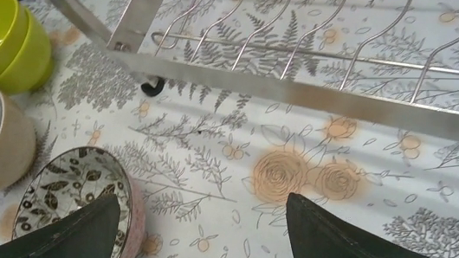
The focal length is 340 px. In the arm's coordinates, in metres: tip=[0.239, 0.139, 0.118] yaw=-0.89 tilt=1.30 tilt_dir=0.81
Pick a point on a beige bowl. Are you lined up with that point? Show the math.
Beige bowl: pixel (9, 161)
Spot straight below the gripper: (269, 239)
Error right in the image ≈ -0.242 m
Error up in the image ≈ 0.085 m
Image right, in the arm's axes = (cos(yaw), sin(yaw)) = (cos(-0.89), sin(-0.89)) = (0.629, -0.777)
Image up, in the arm's axes = (-sin(yaw), cos(yaw)) = (0.777, 0.629)
Move = error right × image right + error up × image up = -0.242 × (0.629, -0.777) + 0.085 × (0.777, 0.629) = (-0.086, 0.241) m
Goal = tip + move = (0.239, 0.139) + (-0.086, 0.241) = (0.153, 0.380) m
Length of the move = √((-0.086)² + 0.241²) = 0.256 m
Lined up (within 0.02 m)? 0.256 ≥ 0.02, so no
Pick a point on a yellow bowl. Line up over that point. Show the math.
Yellow bowl: pixel (29, 68)
Spot straight below the gripper: (269, 239)
Error right in the image ≈ -0.245 m
Error up in the image ≈ 0.197 m
Image right, in the arm's axes = (cos(yaw), sin(yaw)) = (cos(-0.89), sin(-0.89)) = (0.629, -0.777)
Image up, in the arm's axes = (-sin(yaw), cos(yaw)) = (0.777, 0.629)
Move = error right × image right + error up × image up = -0.245 × (0.629, -0.777) + 0.197 × (0.777, 0.629) = (-0.001, 0.314) m
Goal = tip + move = (0.239, 0.139) + (-0.001, 0.314) = (0.238, 0.453) m
Length of the move = √((-0.001)² + 0.314²) = 0.314 m
Lined up already (within 0.02 m)? 0.314 ≥ 0.02, so no
